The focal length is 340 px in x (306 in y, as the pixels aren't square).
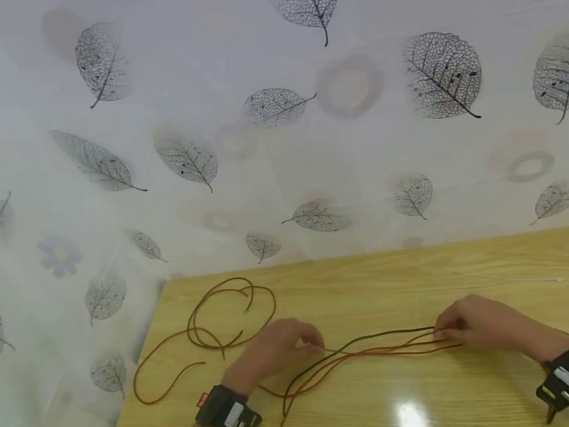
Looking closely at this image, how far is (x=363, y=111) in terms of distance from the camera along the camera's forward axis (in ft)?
1.738

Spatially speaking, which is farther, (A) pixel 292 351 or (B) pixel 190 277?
(B) pixel 190 277

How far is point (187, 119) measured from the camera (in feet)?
1.725

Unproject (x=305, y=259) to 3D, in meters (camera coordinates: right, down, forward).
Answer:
(0.048, 0.118, 0.780)

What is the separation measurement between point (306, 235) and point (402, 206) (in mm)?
205

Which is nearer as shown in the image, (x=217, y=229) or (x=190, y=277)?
(x=217, y=229)

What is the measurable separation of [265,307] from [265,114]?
434 mm

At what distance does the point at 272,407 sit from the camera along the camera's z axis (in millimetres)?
559

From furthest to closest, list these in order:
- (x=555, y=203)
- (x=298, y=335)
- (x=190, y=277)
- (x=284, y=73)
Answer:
(x=190, y=277), (x=555, y=203), (x=298, y=335), (x=284, y=73)

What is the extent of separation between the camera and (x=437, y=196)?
2.152 feet

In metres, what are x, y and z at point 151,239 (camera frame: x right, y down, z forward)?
(-0.289, 0.062, 0.720)

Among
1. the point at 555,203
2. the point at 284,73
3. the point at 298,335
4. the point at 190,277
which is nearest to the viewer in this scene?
the point at 284,73

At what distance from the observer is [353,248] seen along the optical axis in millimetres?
756

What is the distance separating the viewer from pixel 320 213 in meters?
0.681

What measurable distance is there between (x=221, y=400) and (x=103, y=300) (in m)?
0.357

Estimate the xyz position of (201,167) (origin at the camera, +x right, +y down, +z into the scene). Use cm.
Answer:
(-14.7, -8.9, 58.7)

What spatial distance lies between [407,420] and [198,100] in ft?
1.975

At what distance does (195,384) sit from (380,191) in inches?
20.84

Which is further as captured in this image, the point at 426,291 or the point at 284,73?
the point at 426,291

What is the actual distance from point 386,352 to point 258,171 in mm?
409

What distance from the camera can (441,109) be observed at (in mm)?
527

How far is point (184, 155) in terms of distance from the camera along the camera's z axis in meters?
0.573

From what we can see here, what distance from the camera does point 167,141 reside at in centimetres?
55.4
